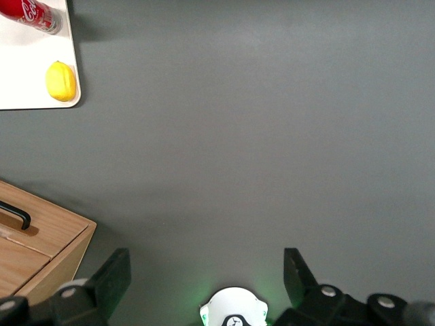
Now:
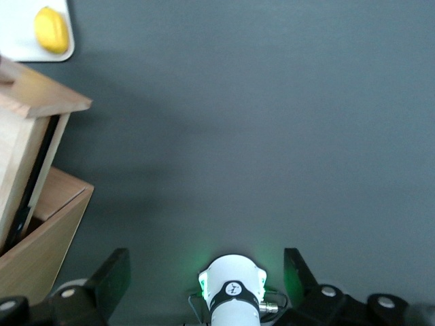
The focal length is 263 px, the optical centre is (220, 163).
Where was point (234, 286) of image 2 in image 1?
[235, 321]
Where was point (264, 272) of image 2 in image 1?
[265, 305]
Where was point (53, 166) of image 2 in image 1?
[58, 205]
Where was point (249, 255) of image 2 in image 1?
[249, 287]
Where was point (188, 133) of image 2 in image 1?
[187, 169]
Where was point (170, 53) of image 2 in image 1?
[170, 97]
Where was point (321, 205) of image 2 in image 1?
[319, 235]
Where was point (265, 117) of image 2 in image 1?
[260, 153]
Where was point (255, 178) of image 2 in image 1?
[252, 211]
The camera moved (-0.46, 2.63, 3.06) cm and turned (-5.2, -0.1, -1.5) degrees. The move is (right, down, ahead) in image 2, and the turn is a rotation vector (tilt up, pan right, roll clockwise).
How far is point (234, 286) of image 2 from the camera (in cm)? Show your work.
Same point in image 1: (235, 321)
Lens distortion: small
With the camera's turn undone = (235, 321) rotated by (5.2, 0.1, 1.5) degrees = (231, 290)
Shift in y = 290 - 286 = 4 px, too small to triangulate
Depth ~ 62.5 cm
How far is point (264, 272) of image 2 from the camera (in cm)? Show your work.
Same point in image 1: (265, 305)
Lens distortion: small
With the camera's turn undone = (265, 305) rotated by (5.2, 0.1, 1.5) degrees = (260, 277)
Shift in y = 277 - 272 = 5 px, too small to triangulate
Depth ~ 74.4 cm
